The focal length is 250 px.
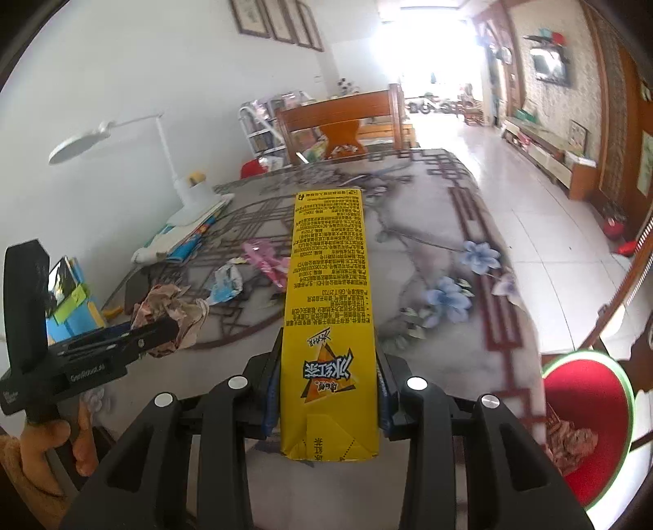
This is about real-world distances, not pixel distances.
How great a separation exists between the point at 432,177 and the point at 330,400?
20.82 inches

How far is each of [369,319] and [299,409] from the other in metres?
0.044

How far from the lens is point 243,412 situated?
68mm

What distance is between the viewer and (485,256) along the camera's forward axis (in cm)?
28.5

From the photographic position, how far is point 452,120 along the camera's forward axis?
3675 millimetres

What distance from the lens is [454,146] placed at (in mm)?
2672

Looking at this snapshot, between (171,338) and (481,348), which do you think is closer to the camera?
(171,338)

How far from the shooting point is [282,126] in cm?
73.4

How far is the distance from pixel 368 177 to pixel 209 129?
31.75 inches

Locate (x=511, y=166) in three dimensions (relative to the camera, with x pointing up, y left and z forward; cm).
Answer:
(117.6, -200.4, 199.3)

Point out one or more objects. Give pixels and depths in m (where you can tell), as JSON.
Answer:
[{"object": "tall yellow drink carton", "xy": [329, 310], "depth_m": 0.100}, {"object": "white desk lamp", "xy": [82, 144]}]

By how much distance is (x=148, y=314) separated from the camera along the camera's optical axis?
163 millimetres

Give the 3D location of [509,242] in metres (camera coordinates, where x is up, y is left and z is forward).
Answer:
(0.203, -1.145, 1.269)

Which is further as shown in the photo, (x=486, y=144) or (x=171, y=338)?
(x=486, y=144)

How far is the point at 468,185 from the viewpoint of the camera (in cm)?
42.7

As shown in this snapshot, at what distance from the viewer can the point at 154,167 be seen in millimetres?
641

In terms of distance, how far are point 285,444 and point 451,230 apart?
35.6 cm

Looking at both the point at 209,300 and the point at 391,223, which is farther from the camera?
the point at 391,223
